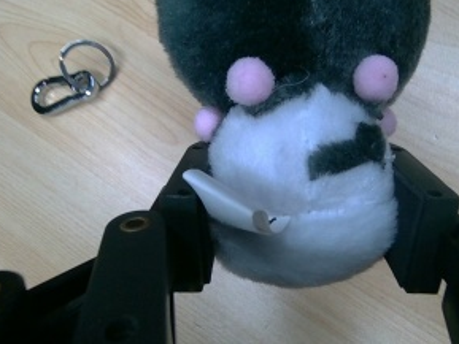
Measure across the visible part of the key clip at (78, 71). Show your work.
Real size: about 5.7 cm
Endpoints: (38, 112), (103, 47)
Size in the image = sqrt((103 - 38)^2 + (112 - 47)^2) = 92 px
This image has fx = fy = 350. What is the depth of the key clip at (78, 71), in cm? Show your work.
Distance = focal length * real size / size in the image = 350 * 5.7 / 92 = 21.7 cm
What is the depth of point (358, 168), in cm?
7.5
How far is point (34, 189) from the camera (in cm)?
21.5
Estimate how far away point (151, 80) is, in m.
0.21
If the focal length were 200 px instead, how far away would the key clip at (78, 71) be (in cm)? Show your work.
Distance = focal length * real size / size in the image = 200 * 5.7 / 92 = 12.4 cm
